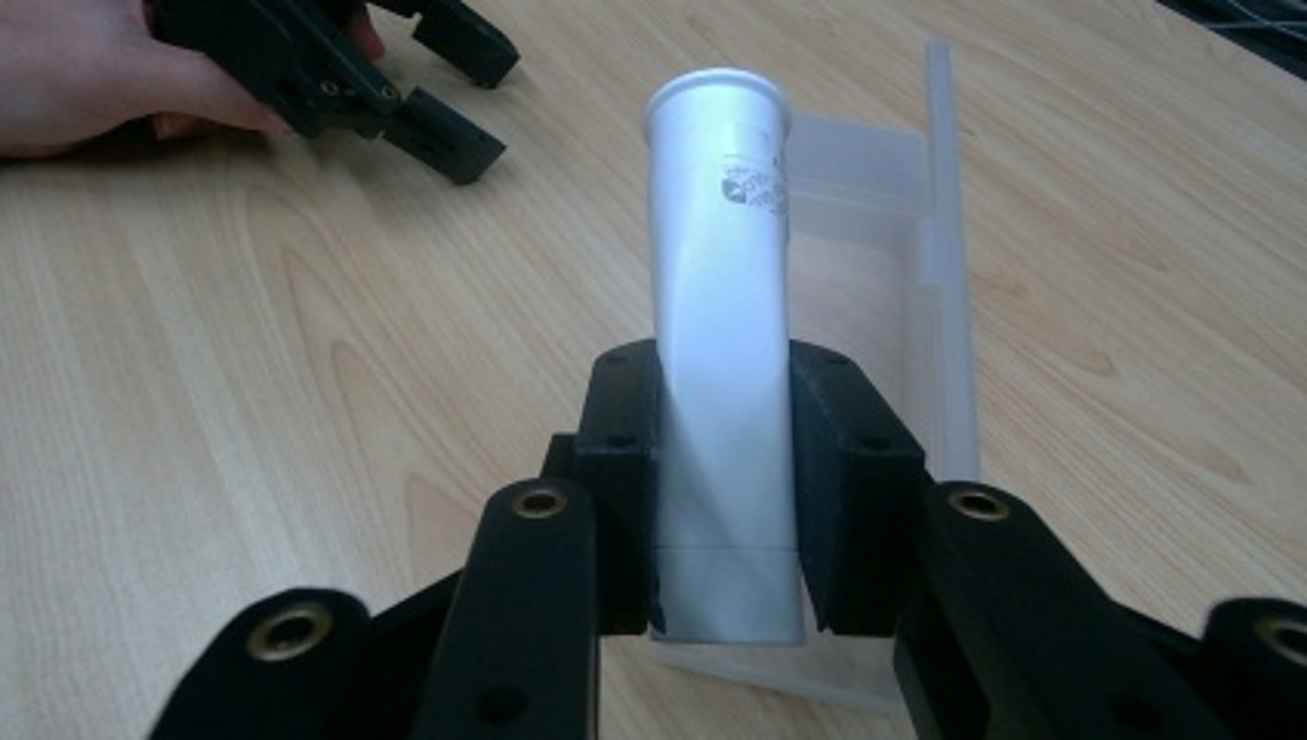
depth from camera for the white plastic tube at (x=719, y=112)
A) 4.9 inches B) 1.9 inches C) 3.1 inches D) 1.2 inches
A) 4.9 inches

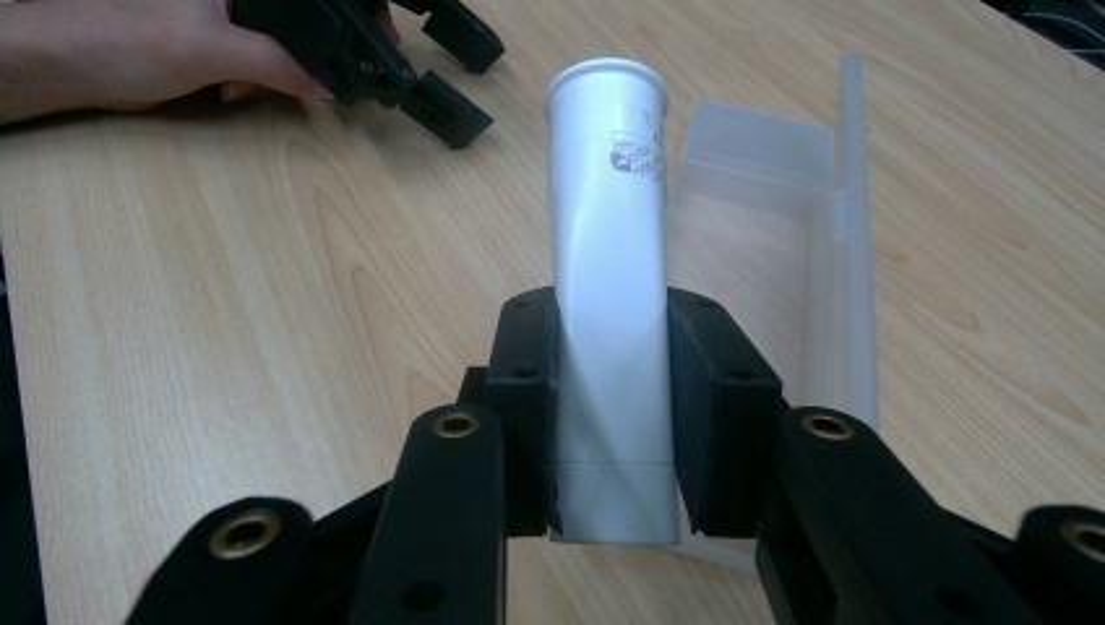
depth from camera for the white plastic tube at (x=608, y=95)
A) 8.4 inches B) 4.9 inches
B) 4.9 inches

